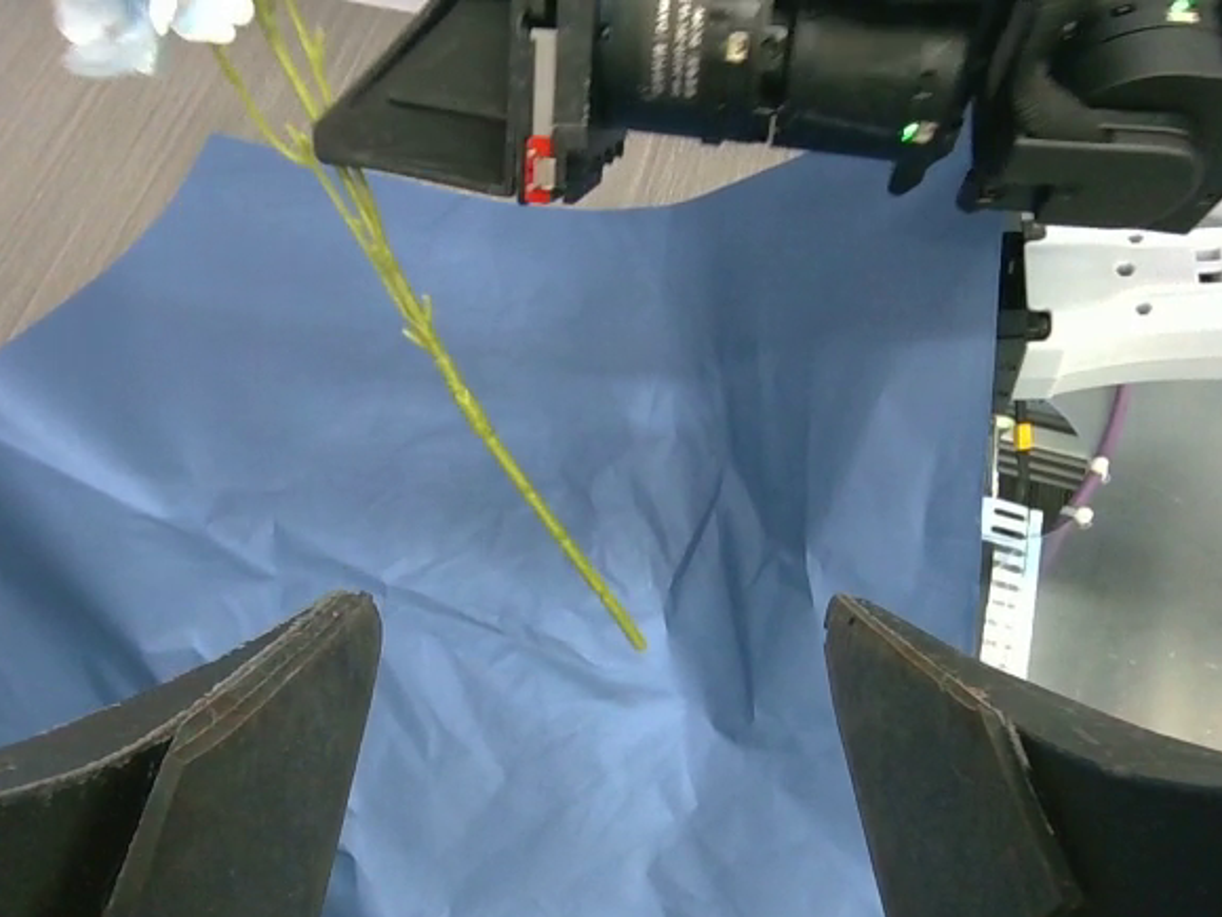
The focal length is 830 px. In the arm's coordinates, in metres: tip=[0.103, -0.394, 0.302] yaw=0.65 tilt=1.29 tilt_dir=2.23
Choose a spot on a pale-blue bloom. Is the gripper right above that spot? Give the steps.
Pale-blue bloom: at (114, 36)
Where the gripper would land: (630, 776)
Offset right in the image ≈ -0.141 m
Offset up in the image ≈ 0.176 m
Image right, in the arm's axes = (cos(yaw), sin(yaw)) = (cos(0.65), sin(0.65)) = (0.796, 0.605)
Image up, in the arm's axes = (-sin(yaw), cos(yaw)) = (-0.605, 0.796)
Move = offset right × image right + offset up × image up = -0.141 × (0.796, 0.605) + 0.176 × (-0.605, 0.796) = (-0.219, 0.055) m
Target = tip + move = (0.103, -0.394) + (-0.219, 0.055) = (-0.116, -0.339) m
Length of the move = √((-0.219)² + 0.055²) = 0.226 m
Lined up (within 0.02 m)? 0.226 ≥ 0.02, so no
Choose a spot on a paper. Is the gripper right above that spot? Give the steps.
Paper: at (736, 380)
Where the gripper would land: (630, 776)
Offset right in the image ≈ 0.059 m
Offset up in the image ≈ 0.193 m
Image right, in the arm's axes = (cos(yaw), sin(yaw)) = (cos(0.65), sin(0.65)) = (0.796, 0.605)
Image up, in the arm's axes = (-sin(yaw), cos(yaw)) = (-0.605, 0.796)
Move = offset right × image right + offset up × image up = 0.059 × (0.796, 0.605) + 0.193 × (-0.605, 0.796) = (-0.070, 0.189) m
Target = tip + move = (0.103, -0.394) + (-0.070, 0.189) = (0.033, -0.205) m
Length of the move = √((-0.070)² + 0.189²) = 0.202 m
Lined up (within 0.02 m)? 0.202 ≥ 0.02, so no
